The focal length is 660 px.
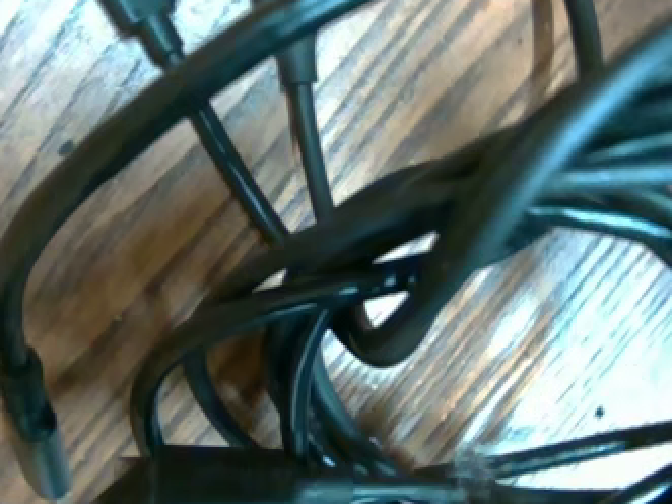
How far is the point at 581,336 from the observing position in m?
0.157

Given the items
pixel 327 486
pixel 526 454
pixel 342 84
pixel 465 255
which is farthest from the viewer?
pixel 526 454

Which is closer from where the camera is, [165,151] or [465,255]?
[465,255]

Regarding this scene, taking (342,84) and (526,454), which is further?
(526,454)

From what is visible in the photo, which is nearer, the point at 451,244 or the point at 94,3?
the point at 451,244

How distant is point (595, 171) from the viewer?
0.073 metres

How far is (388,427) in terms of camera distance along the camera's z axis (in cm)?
14.9

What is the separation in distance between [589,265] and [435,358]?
42 mm

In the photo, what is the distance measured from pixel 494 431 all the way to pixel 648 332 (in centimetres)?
4.5

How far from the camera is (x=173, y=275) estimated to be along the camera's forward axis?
0.131 meters

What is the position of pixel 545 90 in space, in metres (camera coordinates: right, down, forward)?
(0.045, -0.035, 0.144)

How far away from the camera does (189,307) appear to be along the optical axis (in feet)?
0.436

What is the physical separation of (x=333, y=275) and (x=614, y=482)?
0.115m

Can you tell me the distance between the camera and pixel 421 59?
0.136 meters

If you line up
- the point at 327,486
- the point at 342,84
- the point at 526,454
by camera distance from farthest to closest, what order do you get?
the point at 526,454, the point at 342,84, the point at 327,486

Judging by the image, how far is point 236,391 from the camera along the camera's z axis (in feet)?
0.453

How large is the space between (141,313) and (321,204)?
4.2 cm

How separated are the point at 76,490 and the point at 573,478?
117 millimetres

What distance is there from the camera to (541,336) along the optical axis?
0.154 metres

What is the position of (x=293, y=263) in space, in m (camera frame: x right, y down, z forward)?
(-0.006, 0.002, 0.098)

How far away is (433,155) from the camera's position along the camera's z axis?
5.51 inches

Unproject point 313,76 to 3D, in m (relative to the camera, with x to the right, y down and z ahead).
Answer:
(-0.004, -0.034, 0.128)
